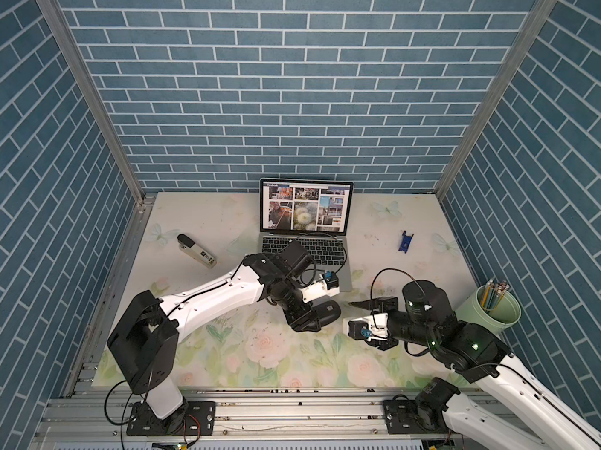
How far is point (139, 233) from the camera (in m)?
1.142
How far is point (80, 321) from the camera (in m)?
0.903
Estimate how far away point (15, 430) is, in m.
0.676
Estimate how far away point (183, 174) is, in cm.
118.9
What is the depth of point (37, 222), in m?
0.733
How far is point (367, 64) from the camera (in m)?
0.879
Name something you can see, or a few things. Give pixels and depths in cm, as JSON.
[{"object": "silver open laptop", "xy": [318, 210], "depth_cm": 104.8}, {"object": "grey black handheld remote", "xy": [186, 243], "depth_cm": 102.6}, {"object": "blue plastic clip", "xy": [406, 239], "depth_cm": 108.3}, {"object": "coloured pencils bundle", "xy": [494, 291], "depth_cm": 78.2}, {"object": "aluminium base rail", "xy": [243, 415], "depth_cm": 77.0}]
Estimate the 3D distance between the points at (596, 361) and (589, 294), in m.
0.136
